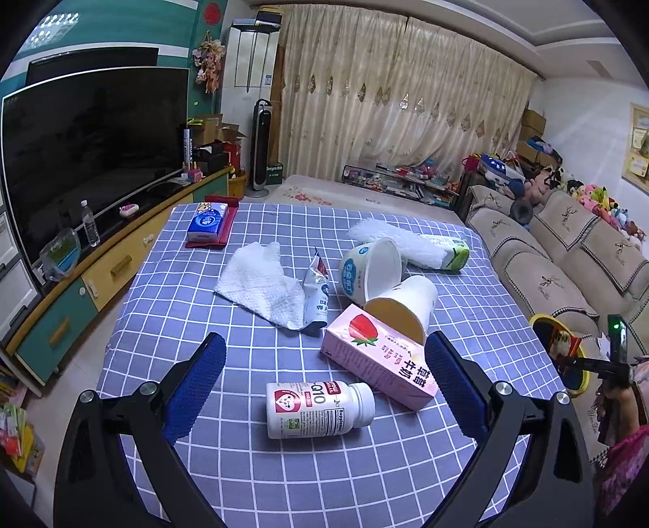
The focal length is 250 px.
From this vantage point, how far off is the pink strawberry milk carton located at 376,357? 21 cm.
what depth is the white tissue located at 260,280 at 30 cm.
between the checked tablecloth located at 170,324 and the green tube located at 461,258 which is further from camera The green tube.
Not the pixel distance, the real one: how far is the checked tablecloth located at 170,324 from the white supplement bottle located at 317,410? 19 cm.
